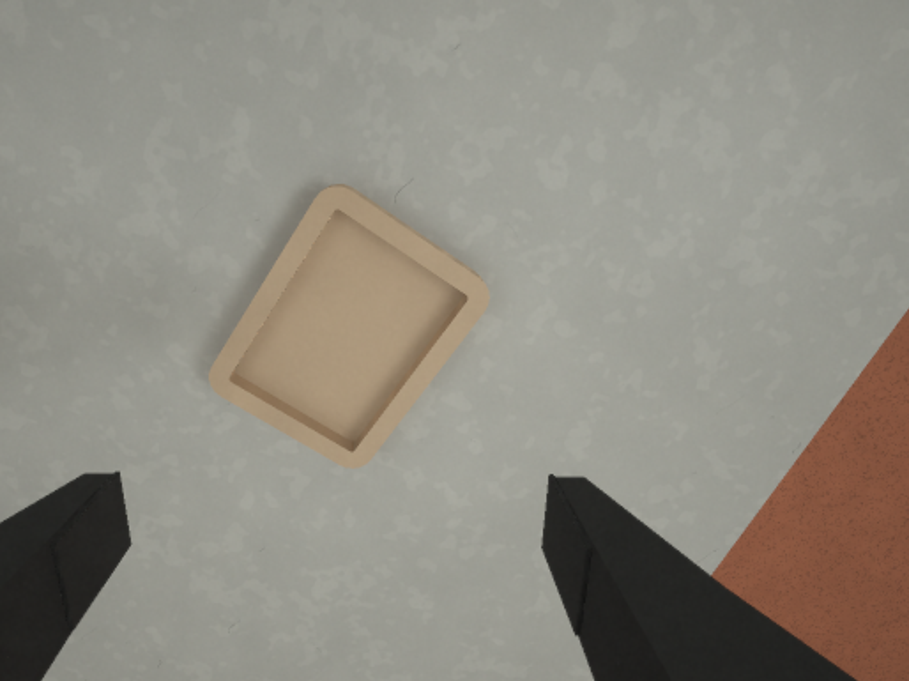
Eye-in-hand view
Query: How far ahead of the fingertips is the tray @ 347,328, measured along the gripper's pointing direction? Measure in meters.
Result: approximately 0.120 m
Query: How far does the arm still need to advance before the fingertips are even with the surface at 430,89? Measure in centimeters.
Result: approximately 12.0 cm
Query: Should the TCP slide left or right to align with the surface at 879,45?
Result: right
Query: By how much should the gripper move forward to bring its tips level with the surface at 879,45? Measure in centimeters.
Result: approximately 12.0 cm
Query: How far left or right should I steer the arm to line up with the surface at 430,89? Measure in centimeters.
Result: 2.3 cm to the right
